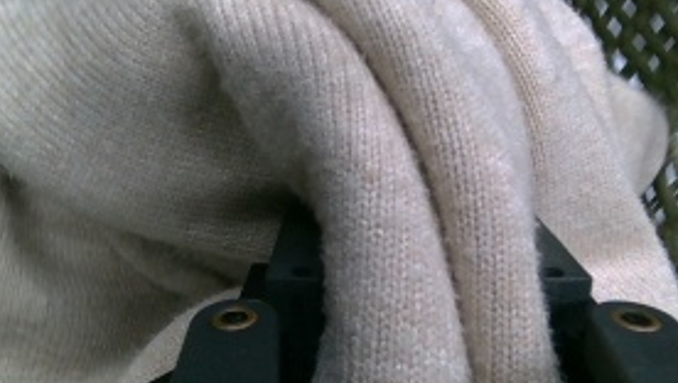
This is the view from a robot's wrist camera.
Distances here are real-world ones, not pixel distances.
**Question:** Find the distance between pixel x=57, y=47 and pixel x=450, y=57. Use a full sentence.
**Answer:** A straight line from pixel x=57, y=47 to pixel x=450, y=57 would be 64 mm long.

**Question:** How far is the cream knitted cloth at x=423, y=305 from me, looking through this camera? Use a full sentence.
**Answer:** The depth of the cream knitted cloth at x=423, y=305 is 70 mm.

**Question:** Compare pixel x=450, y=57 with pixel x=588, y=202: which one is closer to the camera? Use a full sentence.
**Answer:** Of pixel x=588, y=202 and pixel x=450, y=57, the one nearer the lens is pixel x=450, y=57.

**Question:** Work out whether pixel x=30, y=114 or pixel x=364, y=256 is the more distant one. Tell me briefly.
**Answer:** For pixel x=30, y=114 versus pixel x=364, y=256, the deeper object is pixel x=30, y=114.

